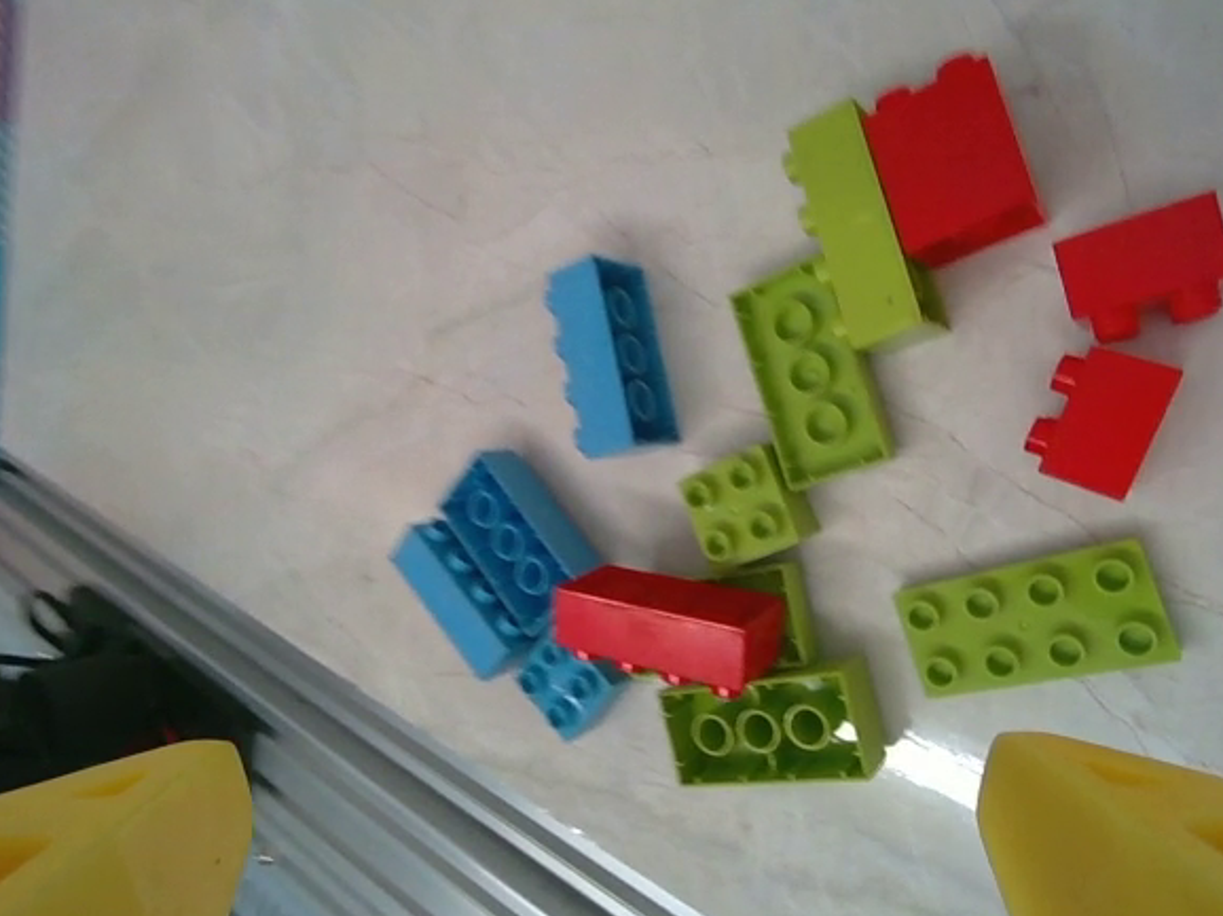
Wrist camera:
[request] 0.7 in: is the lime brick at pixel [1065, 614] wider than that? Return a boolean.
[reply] true
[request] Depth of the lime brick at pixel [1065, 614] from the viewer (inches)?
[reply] 8.4
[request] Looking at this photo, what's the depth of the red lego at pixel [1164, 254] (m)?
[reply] 0.181
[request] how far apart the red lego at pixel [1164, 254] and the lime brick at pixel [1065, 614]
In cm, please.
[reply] 9.1
